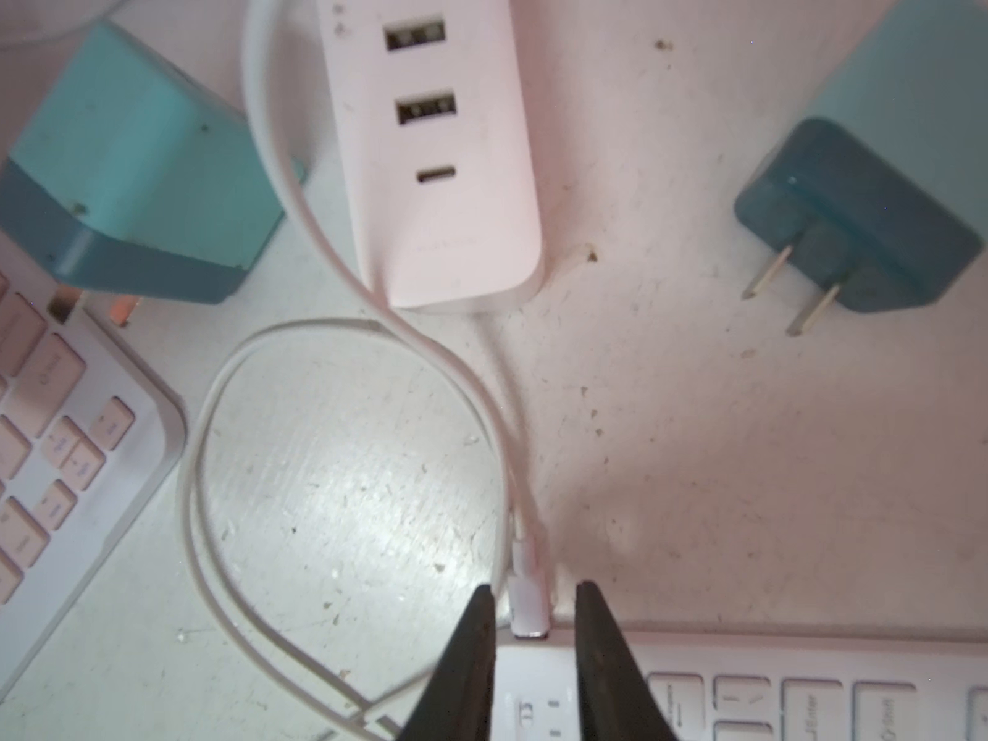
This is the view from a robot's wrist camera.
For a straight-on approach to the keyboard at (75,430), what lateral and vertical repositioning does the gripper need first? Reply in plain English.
The end effector points straight at the keyboard at (75,430) after shifting 14.6 cm left and 1.4 cm up.

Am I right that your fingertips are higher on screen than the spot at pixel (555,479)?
No.

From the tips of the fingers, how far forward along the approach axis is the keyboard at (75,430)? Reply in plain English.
Counting only the direction the gripper points, the keyboard at (75,430) is ahead of the jaw tips by 4.4 cm.

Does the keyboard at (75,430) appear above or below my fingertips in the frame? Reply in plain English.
In the frame, the keyboard at (75,430) is above the fingertips.

